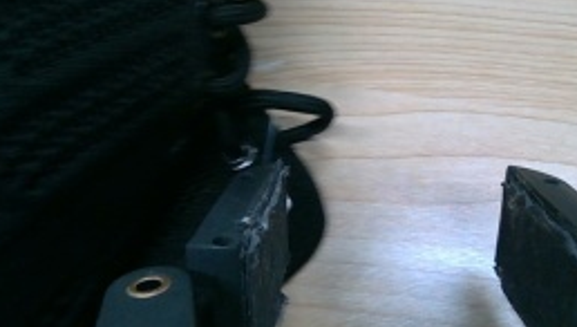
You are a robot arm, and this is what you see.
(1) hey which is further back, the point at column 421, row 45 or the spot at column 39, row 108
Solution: the point at column 421, row 45
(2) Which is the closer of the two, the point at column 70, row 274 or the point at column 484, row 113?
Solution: the point at column 70, row 274
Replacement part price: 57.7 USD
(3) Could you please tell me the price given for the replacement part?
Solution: The replacement part is priced at 57.7 USD.
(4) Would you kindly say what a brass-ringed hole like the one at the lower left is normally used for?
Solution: It is normally used to hold a screw or bolt so that parts can be fastened together.
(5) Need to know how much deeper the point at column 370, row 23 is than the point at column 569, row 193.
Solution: about 85 millimeters
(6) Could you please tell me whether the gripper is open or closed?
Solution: It is open.
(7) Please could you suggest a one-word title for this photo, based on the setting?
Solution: Tabletop
